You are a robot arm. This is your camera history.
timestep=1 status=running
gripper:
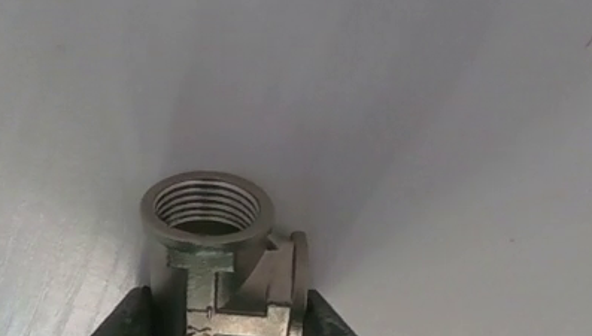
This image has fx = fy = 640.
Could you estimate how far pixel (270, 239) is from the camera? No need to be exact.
approx. 13cm
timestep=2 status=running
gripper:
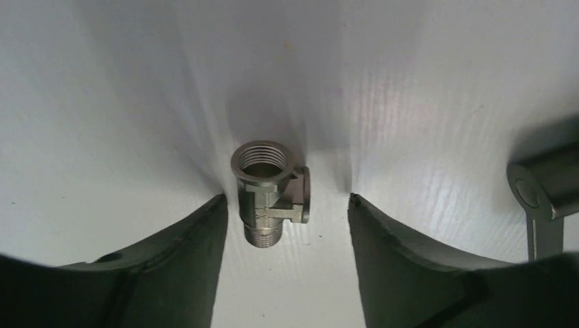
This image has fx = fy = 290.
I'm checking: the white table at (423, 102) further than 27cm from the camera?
no
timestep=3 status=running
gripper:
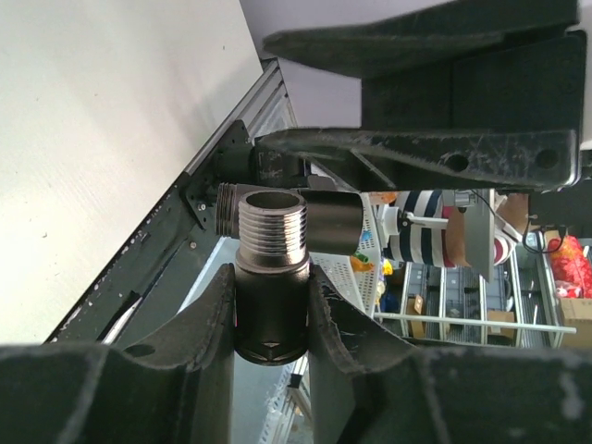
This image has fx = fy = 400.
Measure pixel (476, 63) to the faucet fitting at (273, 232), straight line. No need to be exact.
approx. 13cm
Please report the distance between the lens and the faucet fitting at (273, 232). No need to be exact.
approx. 11cm
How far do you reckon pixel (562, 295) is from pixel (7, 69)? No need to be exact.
approx. 470cm
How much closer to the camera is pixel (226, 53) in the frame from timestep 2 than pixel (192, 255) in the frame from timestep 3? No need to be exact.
43cm
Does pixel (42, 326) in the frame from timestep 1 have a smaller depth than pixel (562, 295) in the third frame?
yes
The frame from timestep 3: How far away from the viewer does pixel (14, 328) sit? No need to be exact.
approx. 32cm
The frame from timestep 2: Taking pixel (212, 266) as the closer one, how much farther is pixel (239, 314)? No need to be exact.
approx. 11cm
